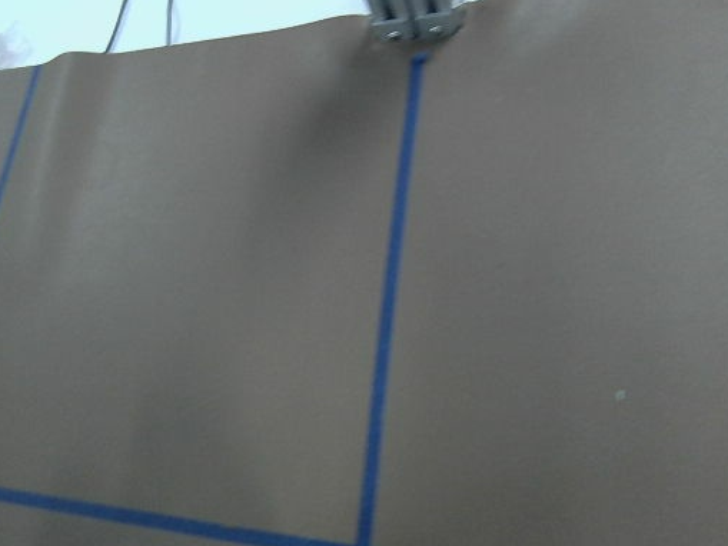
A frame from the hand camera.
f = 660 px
In the comparison between the spot at (230, 140) and the spot at (426, 529), the closer to the camera is the spot at (426, 529).
In this image, the depth of the spot at (412, 465) is roughly 42 centimetres.
The image puts the spot at (484, 468) at a depth of 41 centimetres.
By my estimate, the spot at (648, 398) is 39 centimetres from the camera.
The Euclidean distance from the spot at (648, 398) to the spot at (694, 439) measures 3 centimetres.
Between the spot at (285, 279) and the spot at (694, 439), the lens is nearest to the spot at (694, 439).
Taking depth into account, the spot at (285, 279) and the spot at (412, 465) are 16 centimetres apart.
